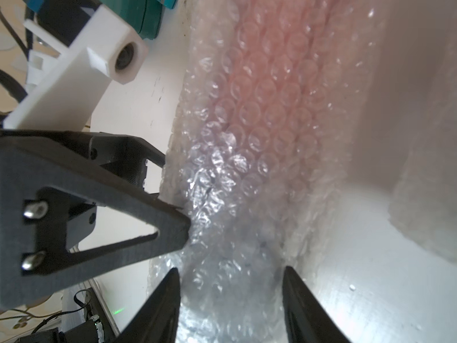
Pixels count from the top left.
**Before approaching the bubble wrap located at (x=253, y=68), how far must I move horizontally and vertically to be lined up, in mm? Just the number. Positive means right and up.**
[10, 87]

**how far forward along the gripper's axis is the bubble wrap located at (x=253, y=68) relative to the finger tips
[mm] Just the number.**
25

